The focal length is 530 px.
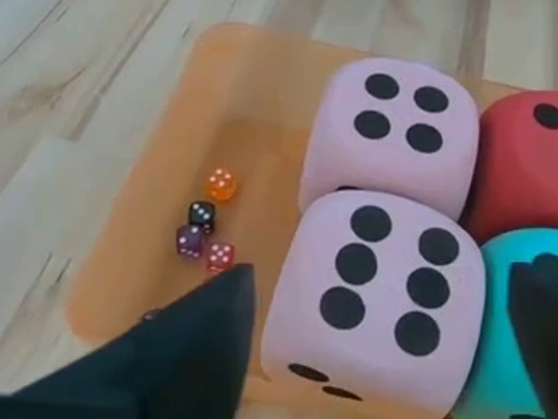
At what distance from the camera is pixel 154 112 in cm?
34.8

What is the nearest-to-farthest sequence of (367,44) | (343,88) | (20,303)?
1. (343,88)
2. (20,303)
3. (367,44)

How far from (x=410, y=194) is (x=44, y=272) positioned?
0.636 feet

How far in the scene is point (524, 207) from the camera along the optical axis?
230mm

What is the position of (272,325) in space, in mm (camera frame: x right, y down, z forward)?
(-2, 45, 206)

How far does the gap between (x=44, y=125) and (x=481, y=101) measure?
289 mm

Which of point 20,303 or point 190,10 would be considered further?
point 190,10

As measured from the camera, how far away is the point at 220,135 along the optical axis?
1.105ft

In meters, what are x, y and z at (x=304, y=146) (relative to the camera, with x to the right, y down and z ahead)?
(0.017, -0.040, 0.333)

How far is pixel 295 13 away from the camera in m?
0.401

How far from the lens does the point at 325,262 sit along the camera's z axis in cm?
20.6

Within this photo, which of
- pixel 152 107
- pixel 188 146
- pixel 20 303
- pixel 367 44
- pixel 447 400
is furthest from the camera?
pixel 367 44

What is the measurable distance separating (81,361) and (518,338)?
0.254ft

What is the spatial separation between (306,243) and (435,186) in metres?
0.067

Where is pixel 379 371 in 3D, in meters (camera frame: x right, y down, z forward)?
(0.036, 0.058, 0.188)

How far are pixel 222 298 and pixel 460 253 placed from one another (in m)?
0.145

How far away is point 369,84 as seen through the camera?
10.04 inches

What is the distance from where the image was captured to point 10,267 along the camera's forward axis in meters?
0.292

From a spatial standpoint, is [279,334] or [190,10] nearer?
[279,334]

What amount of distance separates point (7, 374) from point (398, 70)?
0.239 meters

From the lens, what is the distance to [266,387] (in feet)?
0.820

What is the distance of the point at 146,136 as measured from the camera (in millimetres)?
338

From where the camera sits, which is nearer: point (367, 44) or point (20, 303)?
point (20, 303)
